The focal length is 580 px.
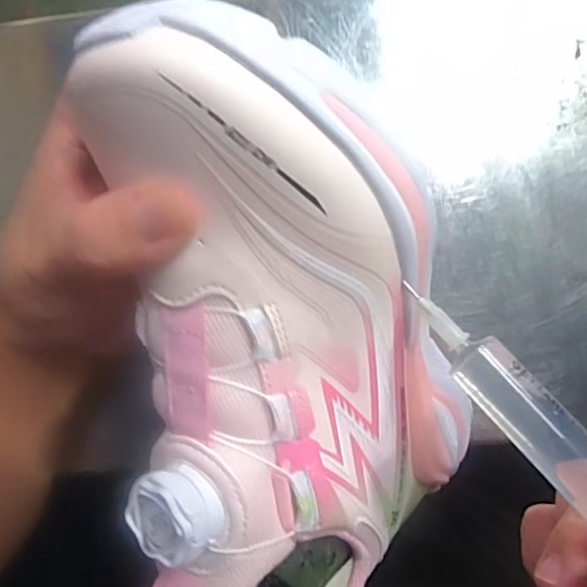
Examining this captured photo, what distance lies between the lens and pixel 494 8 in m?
0.293

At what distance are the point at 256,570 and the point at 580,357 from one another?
0.209m

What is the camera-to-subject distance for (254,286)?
0.164 meters

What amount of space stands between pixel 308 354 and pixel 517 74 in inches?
7.92

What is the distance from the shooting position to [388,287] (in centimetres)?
17.6

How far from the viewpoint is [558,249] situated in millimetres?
301

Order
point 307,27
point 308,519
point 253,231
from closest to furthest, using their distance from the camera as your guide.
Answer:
point 253,231
point 308,519
point 307,27

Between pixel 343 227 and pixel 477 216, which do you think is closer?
pixel 343 227

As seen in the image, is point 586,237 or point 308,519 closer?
point 308,519

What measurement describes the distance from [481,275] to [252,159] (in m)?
0.189

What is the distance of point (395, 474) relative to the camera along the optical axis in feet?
0.701

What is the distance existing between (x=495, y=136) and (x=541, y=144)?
22 mm

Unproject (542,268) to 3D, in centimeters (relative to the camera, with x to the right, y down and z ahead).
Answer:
(12.5, -1.1, 30.1)

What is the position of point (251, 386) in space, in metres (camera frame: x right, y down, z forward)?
(-0.013, 0.028, 0.170)

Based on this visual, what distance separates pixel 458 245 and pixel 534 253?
0.038 metres

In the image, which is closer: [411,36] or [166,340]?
[166,340]

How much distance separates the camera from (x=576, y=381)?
0.301 metres

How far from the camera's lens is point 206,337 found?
6.61 inches

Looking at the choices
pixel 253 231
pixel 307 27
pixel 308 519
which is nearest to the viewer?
pixel 253 231

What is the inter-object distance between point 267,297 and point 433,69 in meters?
0.186

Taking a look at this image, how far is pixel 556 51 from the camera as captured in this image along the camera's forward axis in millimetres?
293

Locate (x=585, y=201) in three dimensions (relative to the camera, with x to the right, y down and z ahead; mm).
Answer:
(143, -44, 299)

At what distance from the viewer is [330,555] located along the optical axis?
0.216 metres
